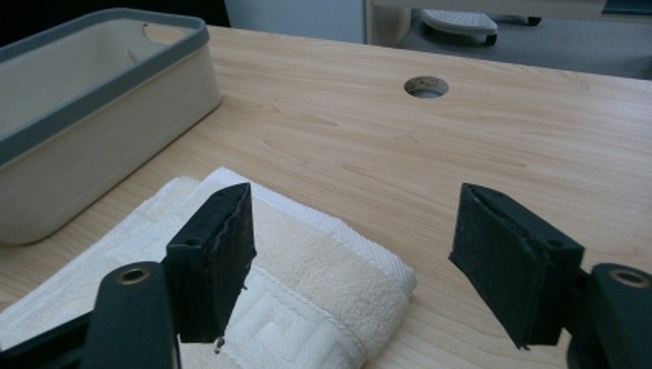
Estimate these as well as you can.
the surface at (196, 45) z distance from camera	0.327 m
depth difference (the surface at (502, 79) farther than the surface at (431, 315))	0.177 m
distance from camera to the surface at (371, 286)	0.175 m
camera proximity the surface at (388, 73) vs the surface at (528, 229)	the surface at (528, 229)
